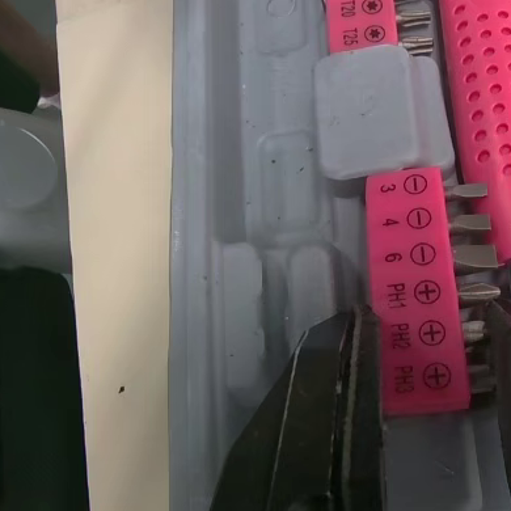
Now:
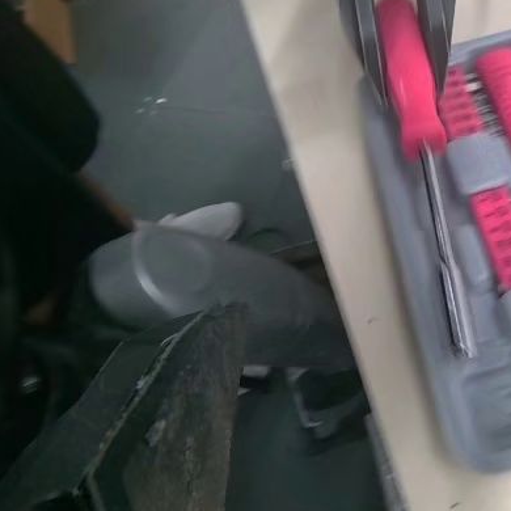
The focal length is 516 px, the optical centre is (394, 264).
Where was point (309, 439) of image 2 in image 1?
hidden
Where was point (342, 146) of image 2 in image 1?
[157, 29]
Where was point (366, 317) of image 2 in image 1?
[134, 380]
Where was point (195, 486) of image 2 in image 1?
on the gripper
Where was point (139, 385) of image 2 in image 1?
on the gripper
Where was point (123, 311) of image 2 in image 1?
out of view
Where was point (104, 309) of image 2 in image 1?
out of view
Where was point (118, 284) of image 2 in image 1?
out of view
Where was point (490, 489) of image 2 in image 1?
out of view
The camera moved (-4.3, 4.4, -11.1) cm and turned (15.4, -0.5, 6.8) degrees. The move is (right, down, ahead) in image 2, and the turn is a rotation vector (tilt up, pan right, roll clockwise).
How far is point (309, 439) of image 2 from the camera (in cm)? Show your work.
Match in image 1: hidden, so can't triangulate
Depth ≈ 89.8 cm
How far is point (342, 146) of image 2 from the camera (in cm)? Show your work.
Match in image 1: (157, 29)
Lens distortion: small
With the camera's turn undone = (157, 29) rotated by (-15.4, 0.5, -6.8) degrees = (163, 208)
Parallax in x = 163 − 342 = -179 px
Pixels from centre = 163 − 394 = -231 px
Depth = (focal length × move right − pixels from centre × move ahead) ÷ parallax = (516 × (-4.3) − (-231) × (-11.1)) ÷ (-179) = (-2218.8 − 2564.1) ÷ (-179) = -4782.9 ÷ (-179) = 26.7 cm
